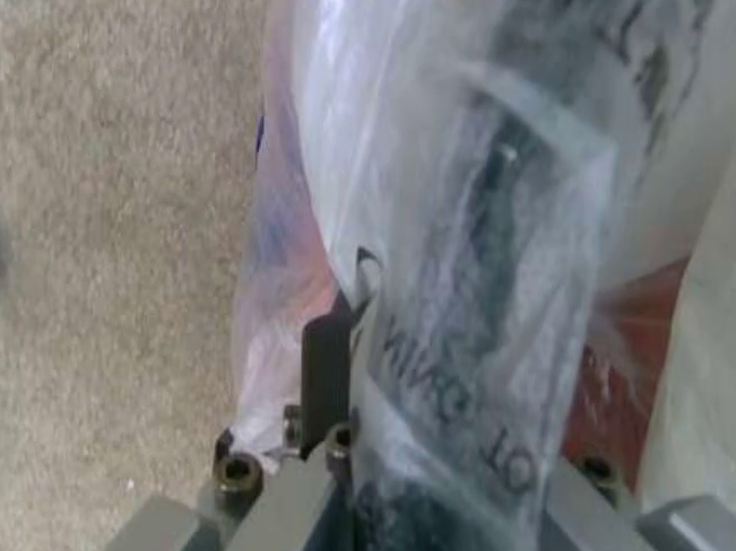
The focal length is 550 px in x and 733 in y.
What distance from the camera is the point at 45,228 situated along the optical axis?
0.298 meters

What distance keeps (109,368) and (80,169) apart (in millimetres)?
86

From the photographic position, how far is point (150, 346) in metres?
0.310

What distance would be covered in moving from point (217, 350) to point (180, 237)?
0.175 feet

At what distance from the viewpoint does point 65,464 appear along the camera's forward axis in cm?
30.7

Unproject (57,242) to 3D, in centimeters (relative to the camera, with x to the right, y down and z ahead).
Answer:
(-17.6, -1.4, 29.9)

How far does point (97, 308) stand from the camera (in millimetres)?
304

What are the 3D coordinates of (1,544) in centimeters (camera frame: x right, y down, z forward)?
(-21.8, 12.1, 30.6)

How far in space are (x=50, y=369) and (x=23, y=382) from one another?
17mm

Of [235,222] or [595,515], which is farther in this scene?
[235,222]

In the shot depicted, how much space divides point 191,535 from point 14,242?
11.05 inches

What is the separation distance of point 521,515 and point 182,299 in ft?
0.861

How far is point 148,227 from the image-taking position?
30.6 cm

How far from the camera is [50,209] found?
297 mm

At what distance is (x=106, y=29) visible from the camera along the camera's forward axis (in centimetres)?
29.7

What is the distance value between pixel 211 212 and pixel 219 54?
6.6 centimetres

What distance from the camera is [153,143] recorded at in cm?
30.4

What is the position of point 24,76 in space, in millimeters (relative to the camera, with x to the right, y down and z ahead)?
(-190, -83, 292)

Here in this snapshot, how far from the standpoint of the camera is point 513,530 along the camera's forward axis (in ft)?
0.273

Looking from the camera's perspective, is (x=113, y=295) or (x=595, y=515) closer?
(x=595, y=515)
